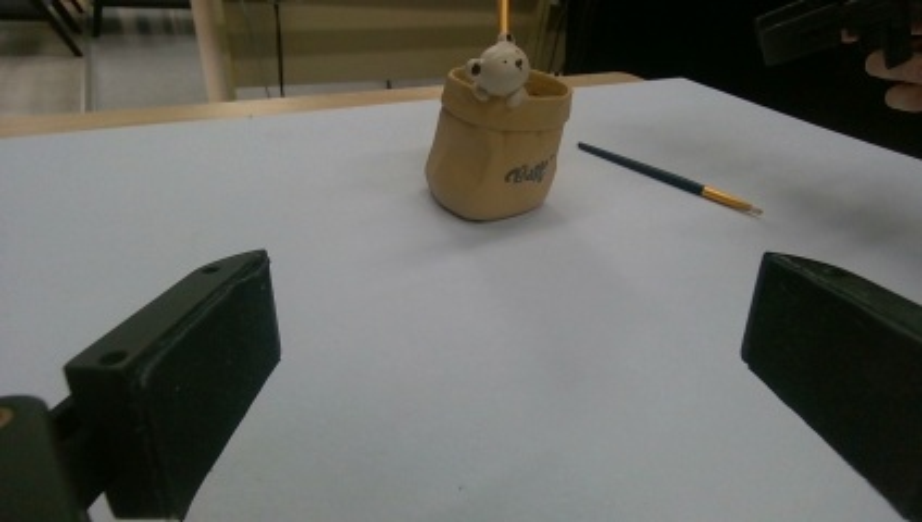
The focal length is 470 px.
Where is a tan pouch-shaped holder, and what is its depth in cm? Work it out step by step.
Location: (499, 153)
Endpoints: (438, 130), (555, 157)
Size in the image = sqrt((555 - 438)^2 + (157 - 130)^2) = 120 px
Actual size: about 7.3 cm
Distance = focal length * actual size / size in the image = 470 * 7.3 / 120 = 28.6 cm
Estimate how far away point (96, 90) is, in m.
2.19
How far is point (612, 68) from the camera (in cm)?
150.5
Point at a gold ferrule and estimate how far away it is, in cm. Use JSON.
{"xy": [725, 199], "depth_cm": 35.2}
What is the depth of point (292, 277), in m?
0.23
